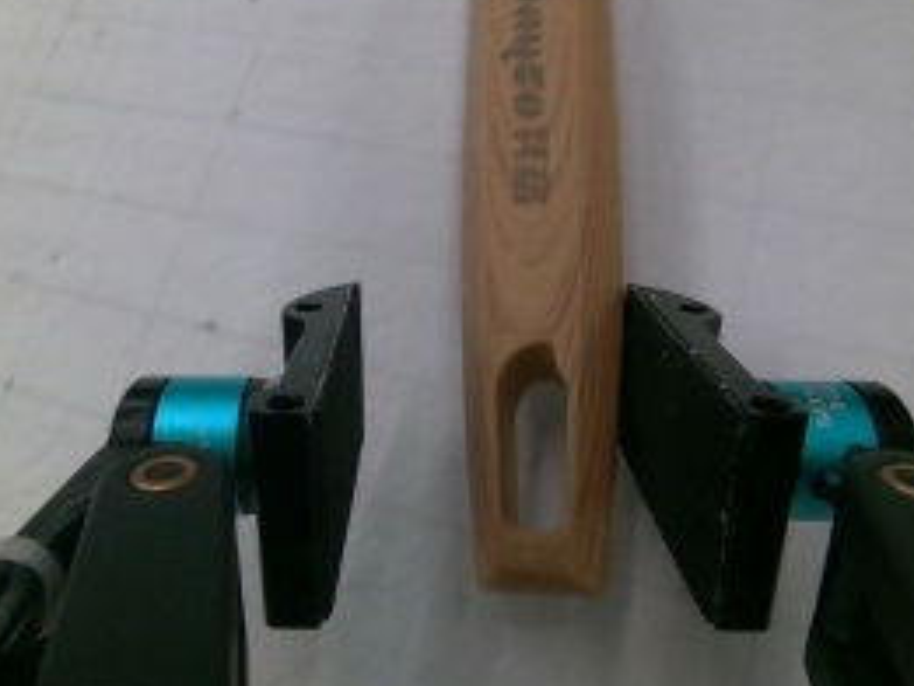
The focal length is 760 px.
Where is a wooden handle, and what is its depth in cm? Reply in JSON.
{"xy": [541, 201], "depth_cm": 10.0}
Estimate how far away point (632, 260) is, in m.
0.120
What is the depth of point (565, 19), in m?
0.113
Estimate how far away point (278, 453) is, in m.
0.072
